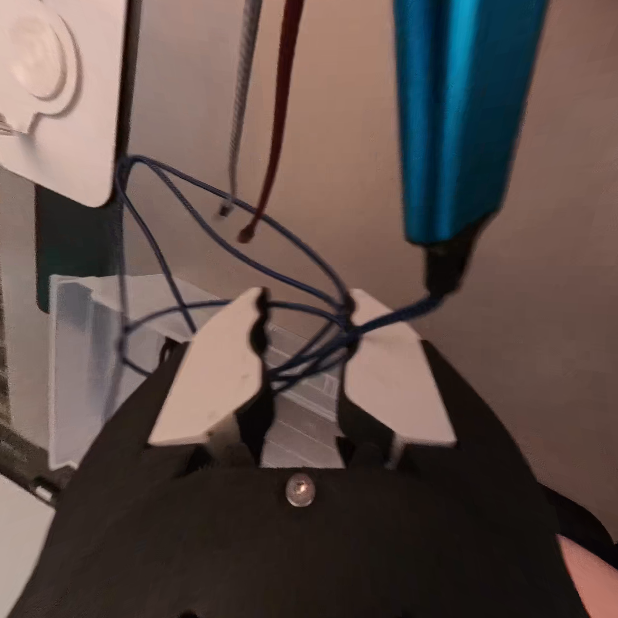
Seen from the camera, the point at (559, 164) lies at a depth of 176 millimeters.
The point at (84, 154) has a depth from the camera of 261 millimeters.
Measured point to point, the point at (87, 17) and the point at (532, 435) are 536 millimeters apart.
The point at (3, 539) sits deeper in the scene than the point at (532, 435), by 1546 millimeters.
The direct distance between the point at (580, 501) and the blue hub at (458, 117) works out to 367 millimeters.
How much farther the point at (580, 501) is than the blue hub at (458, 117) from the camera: 199 millimeters.
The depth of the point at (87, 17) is 224 millimeters.
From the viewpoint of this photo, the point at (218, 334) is 95 millimeters away.
